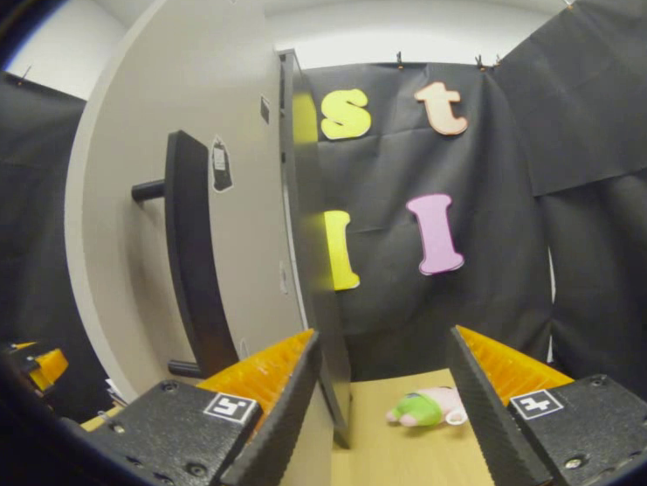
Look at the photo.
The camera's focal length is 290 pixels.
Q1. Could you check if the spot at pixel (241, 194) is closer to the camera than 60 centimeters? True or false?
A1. True.

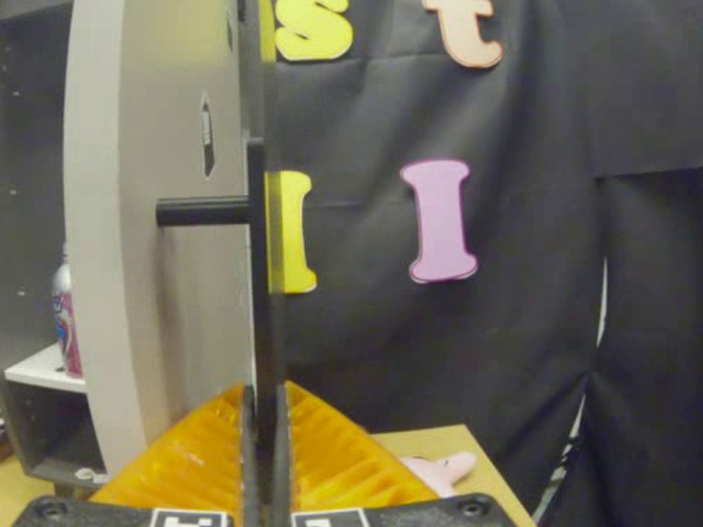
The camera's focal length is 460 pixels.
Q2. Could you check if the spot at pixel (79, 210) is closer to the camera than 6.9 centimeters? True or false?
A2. False.

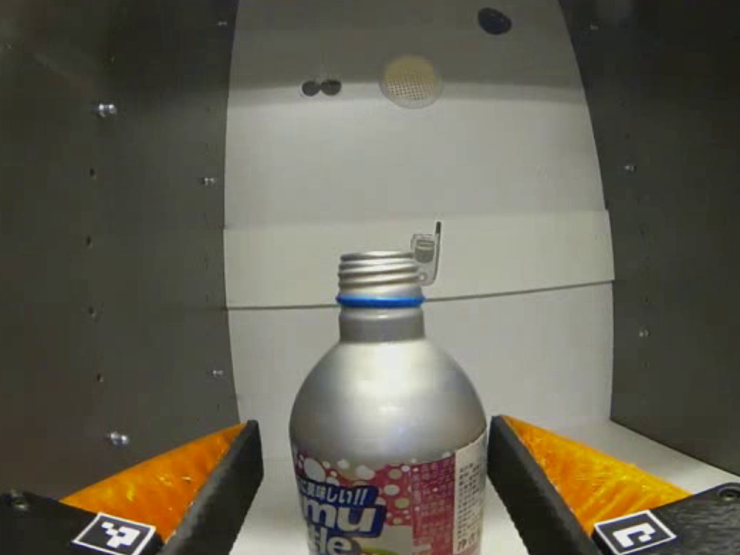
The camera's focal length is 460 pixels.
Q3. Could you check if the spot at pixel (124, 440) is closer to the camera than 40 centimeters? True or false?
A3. True.

